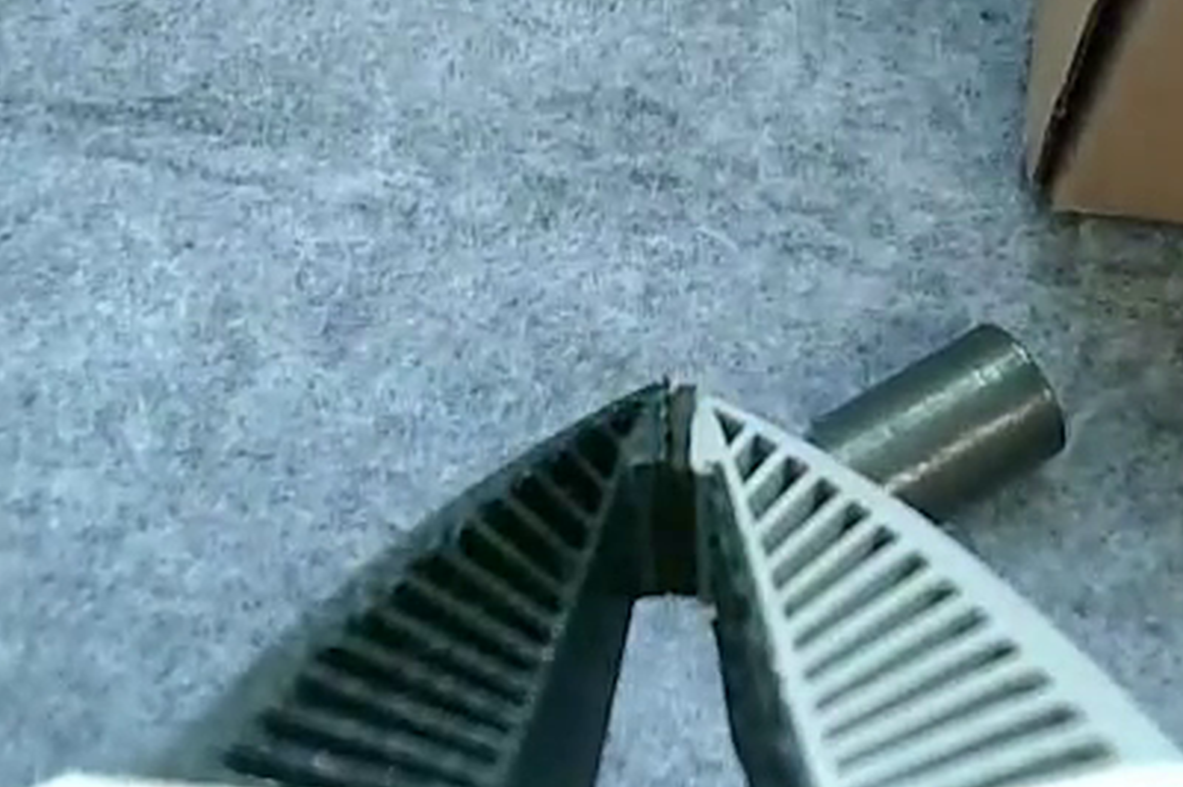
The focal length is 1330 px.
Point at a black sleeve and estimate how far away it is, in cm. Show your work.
Position in the image: (948, 417)
Edges: (905, 370), (978, 495)
Span in the image = √((978 - 905)² + (495 - 370)²) = 145 px
Real span ≈ 1.6 cm
Depth = focal length · real span / span in the image = 1330 · 1.6 / 145 = 14.7 cm
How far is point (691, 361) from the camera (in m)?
0.167
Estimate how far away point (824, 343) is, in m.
0.168
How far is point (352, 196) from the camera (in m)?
0.178
